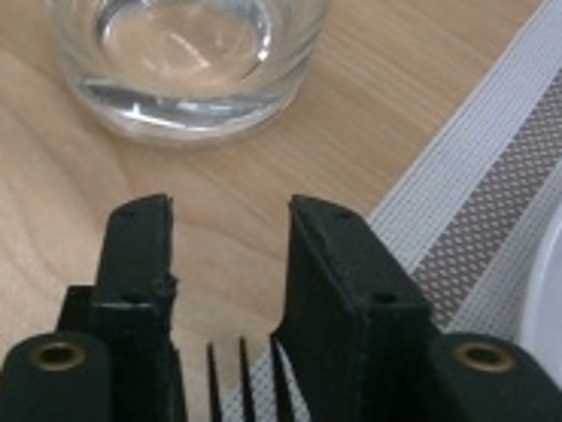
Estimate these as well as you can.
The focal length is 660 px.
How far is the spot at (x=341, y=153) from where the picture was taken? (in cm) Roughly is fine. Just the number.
16
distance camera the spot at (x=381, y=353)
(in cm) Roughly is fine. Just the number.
8
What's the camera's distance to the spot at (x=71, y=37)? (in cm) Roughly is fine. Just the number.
15
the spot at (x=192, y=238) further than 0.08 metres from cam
yes
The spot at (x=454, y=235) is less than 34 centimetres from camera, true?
yes
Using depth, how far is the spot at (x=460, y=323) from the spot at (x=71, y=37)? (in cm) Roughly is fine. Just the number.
11
